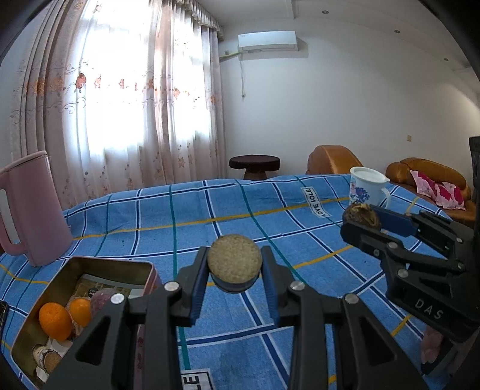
To bring the camera into contact with one of the dark round stool at pixel <254, 163> or the round fruit at pixel <234, 259>, which needs less travel?
The round fruit

If your eyes travel up the frame, which of the dark round stool at pixel <254, 163> or the round fruit at pixel <234, 259> is the final one they meet?
The dark round stool

